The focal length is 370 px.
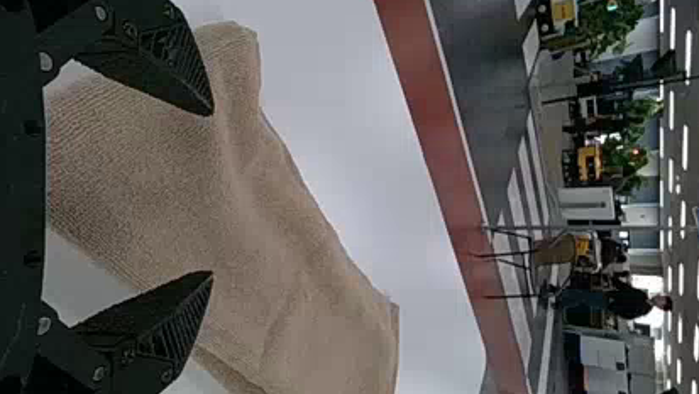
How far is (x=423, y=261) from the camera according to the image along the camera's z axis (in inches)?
23.02

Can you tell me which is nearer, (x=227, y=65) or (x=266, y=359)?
(x=227, y=65)

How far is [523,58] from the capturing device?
5.801 meters

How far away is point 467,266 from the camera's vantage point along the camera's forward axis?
3173mm

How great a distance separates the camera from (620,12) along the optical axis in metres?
6.978

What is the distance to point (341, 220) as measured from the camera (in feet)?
1.390

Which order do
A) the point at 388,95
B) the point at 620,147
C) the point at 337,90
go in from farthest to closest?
the point at 620,147 → the point at 388,95 → the point at 337,90

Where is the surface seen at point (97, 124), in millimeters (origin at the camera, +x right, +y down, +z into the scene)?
(-141, -41, 204)

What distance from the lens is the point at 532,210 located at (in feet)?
17.639

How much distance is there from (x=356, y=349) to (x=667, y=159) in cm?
1172.0

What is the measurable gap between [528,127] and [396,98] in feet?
19.489

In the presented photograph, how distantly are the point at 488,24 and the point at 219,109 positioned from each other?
4745mm

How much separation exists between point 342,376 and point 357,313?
0.204 ft

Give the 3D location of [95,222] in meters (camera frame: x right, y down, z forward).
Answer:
(-0.143, 0.014, 0.206)

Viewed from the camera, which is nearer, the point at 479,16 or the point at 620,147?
the point at 479,16

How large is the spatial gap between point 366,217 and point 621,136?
10.781 meters

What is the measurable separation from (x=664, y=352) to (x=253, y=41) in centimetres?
985.8

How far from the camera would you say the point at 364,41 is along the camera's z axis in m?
0.473

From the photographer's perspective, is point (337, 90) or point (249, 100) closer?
point (249, 100)

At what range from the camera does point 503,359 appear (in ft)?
12.842

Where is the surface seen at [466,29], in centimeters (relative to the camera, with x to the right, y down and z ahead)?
(113.5, -163.0, 351.8)

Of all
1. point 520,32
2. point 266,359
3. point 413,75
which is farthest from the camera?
point 520,32

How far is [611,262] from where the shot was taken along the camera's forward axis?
7.555 meters
